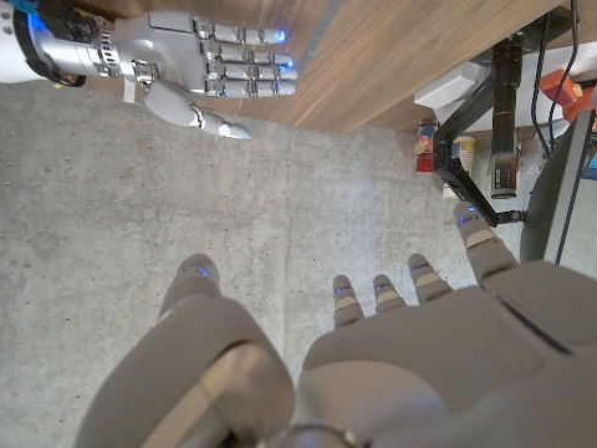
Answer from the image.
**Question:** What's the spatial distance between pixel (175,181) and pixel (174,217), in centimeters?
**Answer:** I'd say 9.2 centimeters.

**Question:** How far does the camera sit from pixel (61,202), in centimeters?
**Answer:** Around 76.1 centimeters.

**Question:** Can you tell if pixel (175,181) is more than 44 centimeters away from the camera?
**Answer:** yes

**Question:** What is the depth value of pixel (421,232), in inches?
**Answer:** Roughly 41.8 inches from the viewpoint.

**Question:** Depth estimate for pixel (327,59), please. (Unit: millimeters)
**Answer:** It's roughly 516 millimeters from the lens.

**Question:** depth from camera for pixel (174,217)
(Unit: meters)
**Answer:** About 0.824 meters from the camera.

